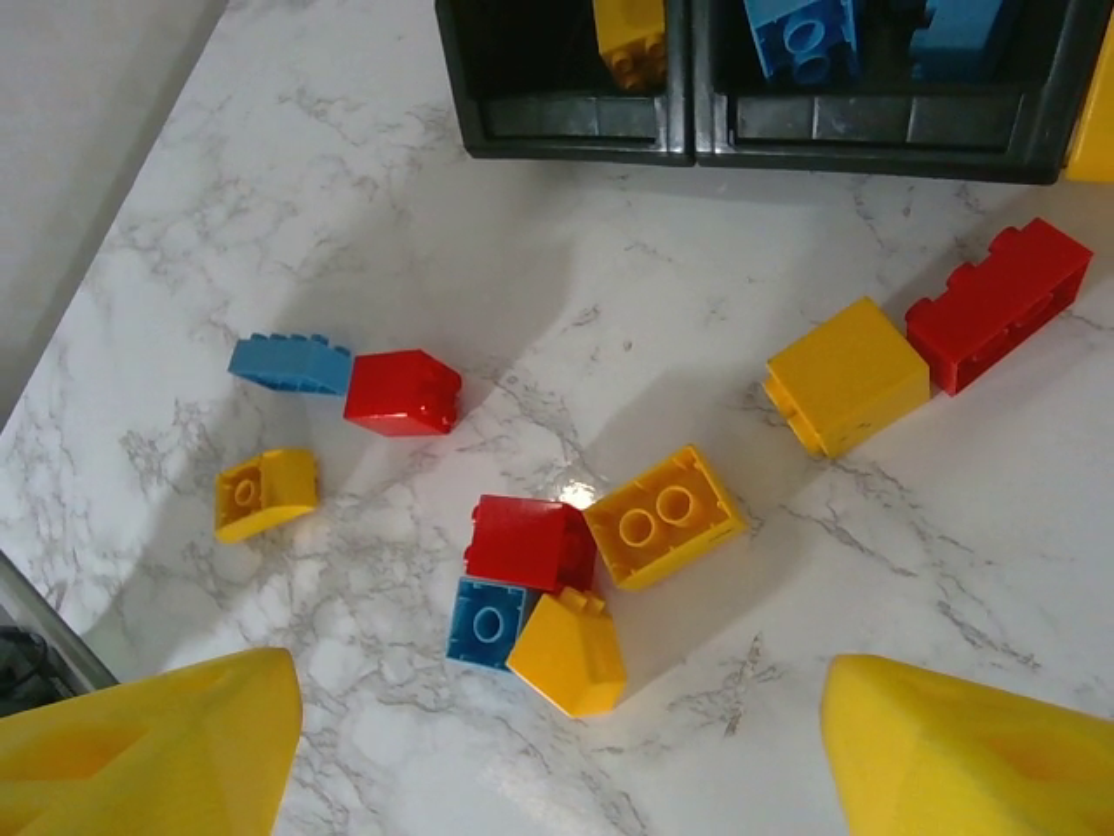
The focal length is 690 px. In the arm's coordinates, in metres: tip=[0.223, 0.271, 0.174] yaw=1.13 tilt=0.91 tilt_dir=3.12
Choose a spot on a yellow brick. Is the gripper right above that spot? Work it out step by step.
Yellow brick: pixel (267, 492)
Spot straight below the gripper: (788, 692)
Error right in the image ≈ -0.234 m
Error up in the image ≈ 0.090 m
Image right, in the arm's axes = (cos(yaw), sin(yaw)) = (cos(1.13), sin(1.13)) = (0.427, 0.904)
Image up, in the arm's axes = (-sin(yaw), cos(yaw)) = (-0.904, 0.427)
Move = error right · image right + error up · image up = -0.234 · (0.427, 0.904) + 0.090 · (-0.904, 0.427) = (-0.181, -0.173) m
Goal = tip + move = (0.223, 0.271) + (-0.181, -0.173) = (0.042, 0.098) m
Distance to move = √((-0.181)² + (-0.173)²) = 0.250 m
Lined up (within 0.02 m)? 0.250 ≥ 0.02, so no
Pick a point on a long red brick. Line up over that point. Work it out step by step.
Long red brick: pixel (1019, 300)
Spot straight below the gripper: (788, 692)
Error right in the image ≈ 0.084 m
Error up in the image ≈ 0.106 m
Image right, in the arm's axes = (cos(yaw), sin(yaw)) = (cos(1.13), sin(1.13)) = (0.427, 0.904)
Image up, in the arm's axes = (-sin(yaw), cos(yaw)) = (-0.904, 0.427)
Move = error right · image right + error up · image up = 0.084 · (0.427, 0.904) + 0.106 · (-0.904, 0.427) = (-0.060, 0.121) m
Goal = tip + move = (0.223, 0.271) + (-0.060, 0.121) = (0.163, 0.392) m
Distance to move = √((-0.060)² + 0.121²) = 0.135 m
Lined up already (within 0.02 m)? 0.135 ≥ 0.02, so no
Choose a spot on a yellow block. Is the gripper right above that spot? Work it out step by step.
Yellow block: pixel (846, 375)
Spot straight below the gripper: (788, 692)
Error right in the image ≈ 0.035 m
Error up in the image ≈ 0.093 m
Image right, in the arm's axes = (cos(yaw), sin(yaw)) = (cos(1.13), sin(1.13)) = (0.427, 0.904)
Image up, in the arm's axes = (-sin(yaw), cos(yaw)) = (-0.904, 0.427)
Move = error right · image right + error up · image up = 0.035 · (0.427, 0.904) + 0.093 · (-0.904, 0.427) = (-0.069, 0.071) m
Goal = tip + move = (0.223, 0.271) + (-0.069, 0.071) = (0.154, 0.342) m
Distance to move = √((-0.069)² + 0.071²) = 0.099 m
Lined up (within 0.02 m)? 0.099 ≥ 0.02, so no
